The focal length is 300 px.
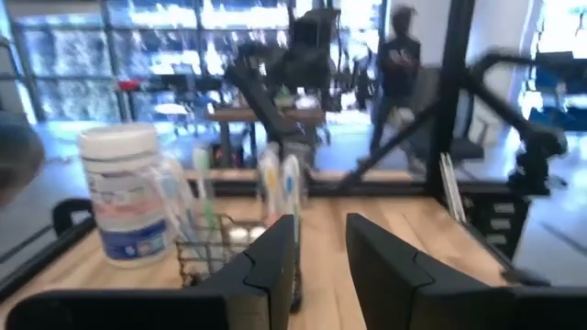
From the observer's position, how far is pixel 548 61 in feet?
2.23

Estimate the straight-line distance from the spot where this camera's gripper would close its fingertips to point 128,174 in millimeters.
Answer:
385

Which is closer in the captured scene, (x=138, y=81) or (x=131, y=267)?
(x=131, y=267)

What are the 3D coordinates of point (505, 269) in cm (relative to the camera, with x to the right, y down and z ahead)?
(31.8, 15.5, 44.4)

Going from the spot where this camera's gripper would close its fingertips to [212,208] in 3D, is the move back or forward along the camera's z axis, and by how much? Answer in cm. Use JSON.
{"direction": "forward", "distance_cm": 29.3}

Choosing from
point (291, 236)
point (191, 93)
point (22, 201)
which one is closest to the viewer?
point (291, 236)

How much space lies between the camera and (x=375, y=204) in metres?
0.66

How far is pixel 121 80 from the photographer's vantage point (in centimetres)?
404.8

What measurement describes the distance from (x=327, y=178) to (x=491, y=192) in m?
0.38

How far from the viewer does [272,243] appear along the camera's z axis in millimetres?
79

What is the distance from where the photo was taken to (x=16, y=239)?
78.08 inches

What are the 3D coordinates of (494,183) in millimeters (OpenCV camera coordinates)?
(482, 39, 713)

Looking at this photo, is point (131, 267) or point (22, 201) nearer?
point (131, 267)

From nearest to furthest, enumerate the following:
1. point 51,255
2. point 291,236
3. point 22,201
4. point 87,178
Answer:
point 291,236
point 87,178
point 51,255
point 22,201

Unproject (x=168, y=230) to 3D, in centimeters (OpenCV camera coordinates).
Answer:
(-20.4, 10.1, 47.4)

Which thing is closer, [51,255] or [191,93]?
[51,255]

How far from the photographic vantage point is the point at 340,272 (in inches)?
17.52

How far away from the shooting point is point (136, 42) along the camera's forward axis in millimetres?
3988

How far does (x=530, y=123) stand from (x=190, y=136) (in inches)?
149.99

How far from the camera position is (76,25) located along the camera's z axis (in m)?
3.94

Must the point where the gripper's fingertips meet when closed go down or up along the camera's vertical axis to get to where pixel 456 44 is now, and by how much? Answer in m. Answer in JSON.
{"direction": "up", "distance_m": 0.265}

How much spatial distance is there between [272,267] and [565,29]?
193.64 inches

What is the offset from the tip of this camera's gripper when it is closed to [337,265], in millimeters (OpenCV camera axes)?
(56, 133, 352)

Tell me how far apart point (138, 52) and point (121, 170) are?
4377 mm

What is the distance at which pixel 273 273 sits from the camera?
63mm

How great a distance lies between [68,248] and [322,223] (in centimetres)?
44.4

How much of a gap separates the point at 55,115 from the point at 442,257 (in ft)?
17.63
